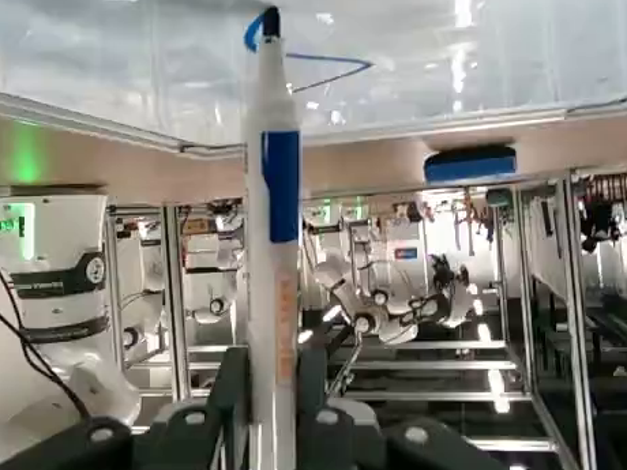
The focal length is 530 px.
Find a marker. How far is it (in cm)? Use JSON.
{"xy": [270, 117], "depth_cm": 12.3}
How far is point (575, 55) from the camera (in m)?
0.211
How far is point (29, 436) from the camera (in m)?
0.641
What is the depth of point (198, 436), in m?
0.102
